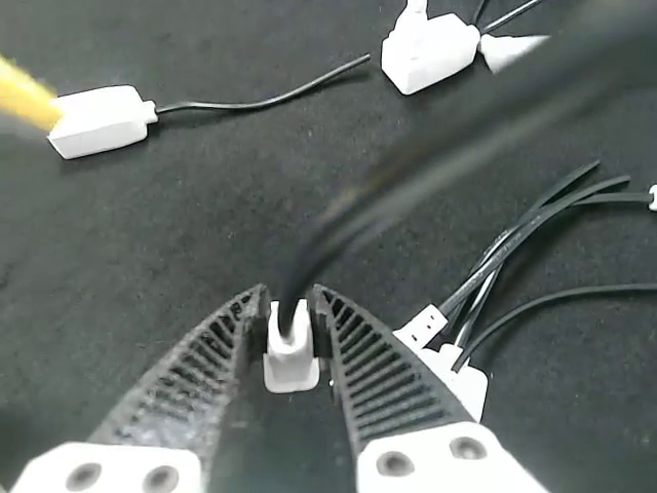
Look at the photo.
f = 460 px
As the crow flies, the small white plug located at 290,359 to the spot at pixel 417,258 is 111 millimeters.
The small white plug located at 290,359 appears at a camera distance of 119 millimeters.
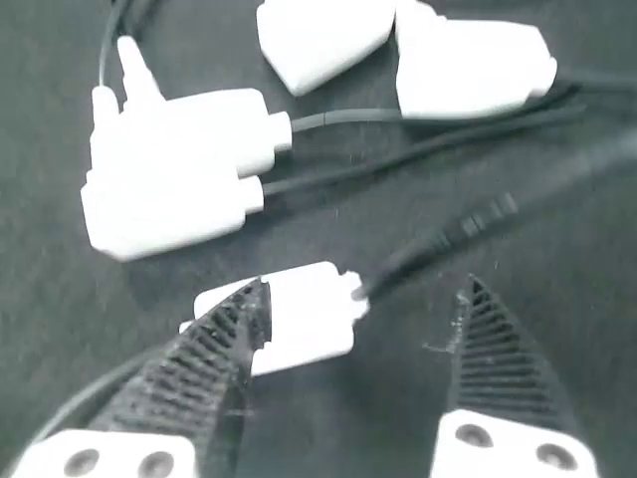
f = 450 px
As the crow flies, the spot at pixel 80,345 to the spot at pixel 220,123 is 91 millimeters.
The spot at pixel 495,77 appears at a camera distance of 163 millimeters.
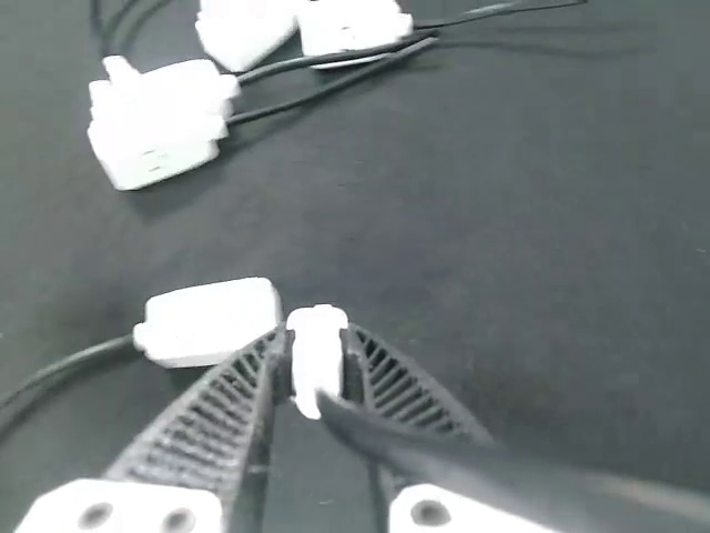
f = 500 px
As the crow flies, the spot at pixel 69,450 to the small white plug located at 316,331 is 135 millimeters.
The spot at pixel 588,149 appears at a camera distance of 242 millimeters.
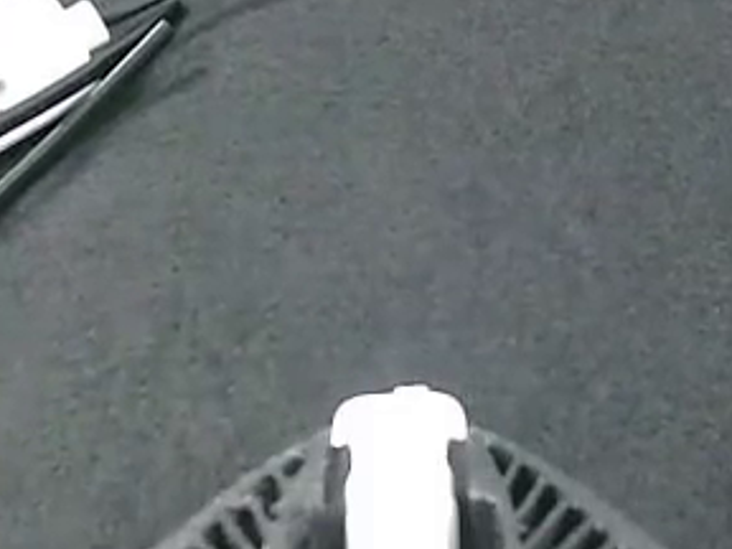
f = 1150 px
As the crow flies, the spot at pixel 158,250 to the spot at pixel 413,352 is 69 millimeters.
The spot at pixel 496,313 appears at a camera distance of 238 millimeters.
